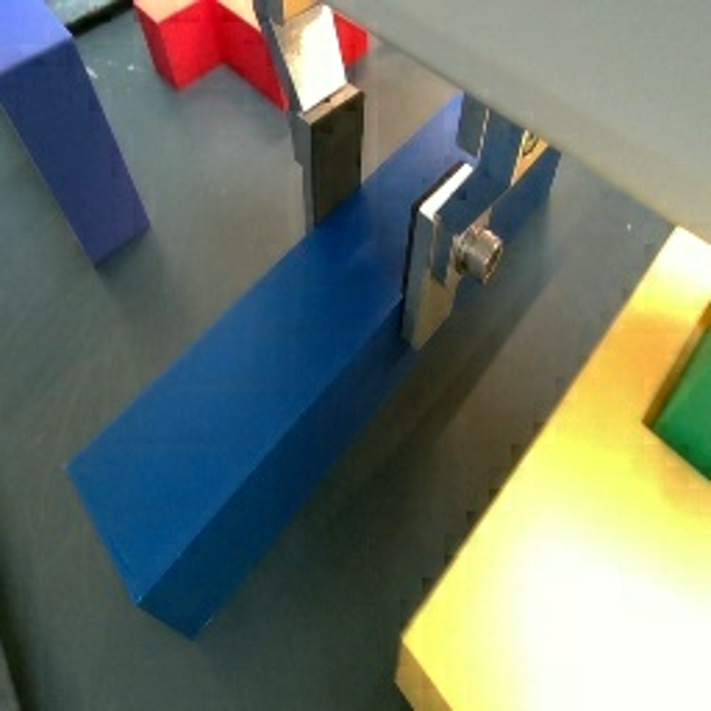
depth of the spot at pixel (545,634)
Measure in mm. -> Around 73 mm
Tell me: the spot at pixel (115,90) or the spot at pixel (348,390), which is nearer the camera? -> The spot at pixel (348,390)
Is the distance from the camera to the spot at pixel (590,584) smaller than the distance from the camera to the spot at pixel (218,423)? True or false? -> True
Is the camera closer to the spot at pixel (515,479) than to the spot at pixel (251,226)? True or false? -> True
